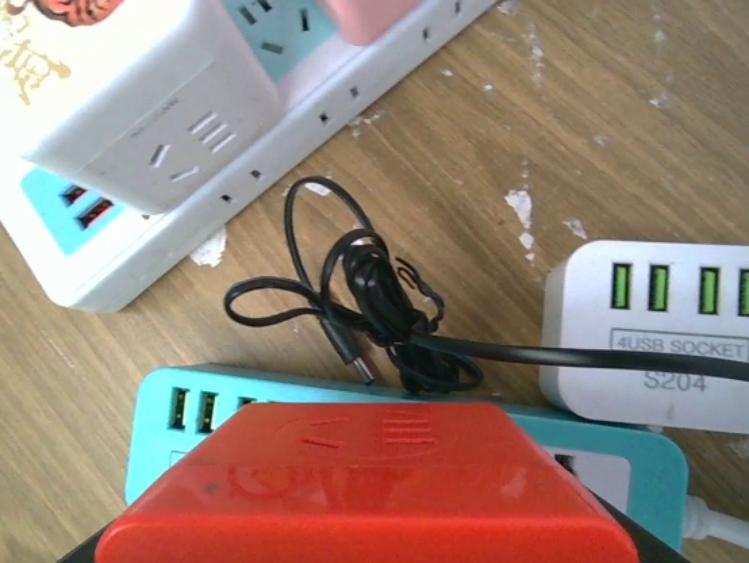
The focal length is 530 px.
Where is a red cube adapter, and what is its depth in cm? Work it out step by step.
Pixel: (335, 527)
Endpoints: (111, 526), (618, 526)
Apparent span = 618 − 111 = 507 px
Actual span ≈ 5.6 cm
Distance from the camera = focal length × actual span ÷ apparent span = 530 × 5.6 ÷ 507 = 5.9 cm
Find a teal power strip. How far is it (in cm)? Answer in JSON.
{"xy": [633, 467], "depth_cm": 13.8}
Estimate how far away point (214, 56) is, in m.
0.12
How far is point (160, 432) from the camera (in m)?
0.16
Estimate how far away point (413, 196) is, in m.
0.18
